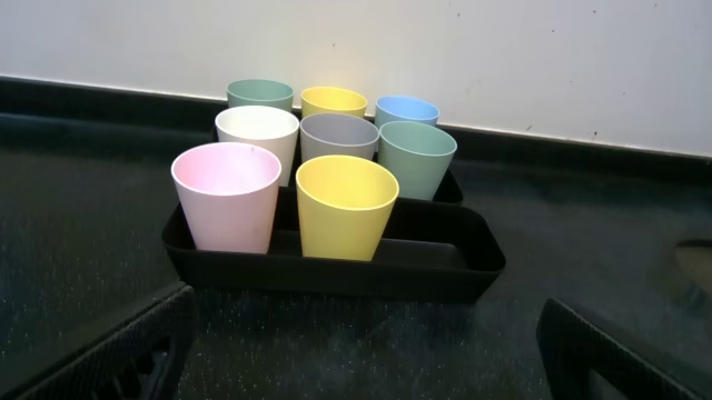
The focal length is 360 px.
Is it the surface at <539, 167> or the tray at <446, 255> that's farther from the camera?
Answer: The surface at <539, 167>.
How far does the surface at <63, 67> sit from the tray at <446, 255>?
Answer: 0.559 m.
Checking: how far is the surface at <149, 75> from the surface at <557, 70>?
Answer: 0.582 m.
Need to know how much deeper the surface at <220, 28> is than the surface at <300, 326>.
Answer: 0.211 m.
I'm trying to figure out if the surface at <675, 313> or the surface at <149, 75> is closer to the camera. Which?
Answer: The surface at <675, 313>.
